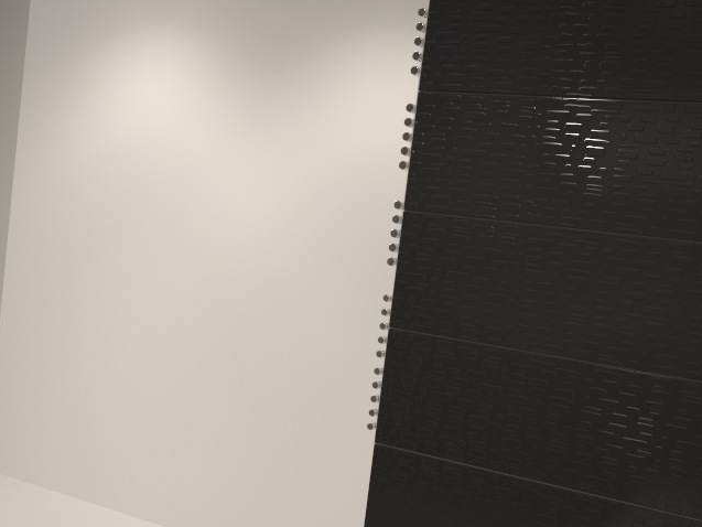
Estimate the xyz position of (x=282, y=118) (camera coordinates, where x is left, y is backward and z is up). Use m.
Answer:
(0.27, -3.87, 0.57)

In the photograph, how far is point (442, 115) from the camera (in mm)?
2274

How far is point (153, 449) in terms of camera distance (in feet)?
13.5

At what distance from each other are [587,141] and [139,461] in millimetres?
2727

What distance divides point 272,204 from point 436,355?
1.75 metres

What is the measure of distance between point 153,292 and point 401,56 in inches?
57.0

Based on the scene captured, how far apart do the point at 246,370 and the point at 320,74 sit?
1209 millimetres

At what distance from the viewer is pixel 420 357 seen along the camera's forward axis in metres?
2.28

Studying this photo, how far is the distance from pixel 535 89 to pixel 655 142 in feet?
0.94

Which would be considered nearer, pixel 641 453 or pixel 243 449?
pixel 641 453

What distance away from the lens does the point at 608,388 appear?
209 cm

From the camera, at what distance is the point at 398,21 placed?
12.0ft

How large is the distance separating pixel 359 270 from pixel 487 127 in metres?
1.53

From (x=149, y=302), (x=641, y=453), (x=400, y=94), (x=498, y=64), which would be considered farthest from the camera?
(x=149, y=302)

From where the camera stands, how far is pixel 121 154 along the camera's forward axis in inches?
167

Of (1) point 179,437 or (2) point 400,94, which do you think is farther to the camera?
(1) point 179,437

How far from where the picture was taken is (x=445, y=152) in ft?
7.44

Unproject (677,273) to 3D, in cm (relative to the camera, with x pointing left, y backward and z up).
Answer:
(-67, -203, -2)

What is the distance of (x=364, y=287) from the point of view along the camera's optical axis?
369 centimetres

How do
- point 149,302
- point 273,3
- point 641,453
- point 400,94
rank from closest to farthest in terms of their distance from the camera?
1. point 641,453
2. point 400,94
3. point 273,3
4. point 149,302

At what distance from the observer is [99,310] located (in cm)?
428

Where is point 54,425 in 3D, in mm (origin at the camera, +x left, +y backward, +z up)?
(1353, -4394, -737)

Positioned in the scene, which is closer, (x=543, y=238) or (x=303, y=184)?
(x=543, y=238)
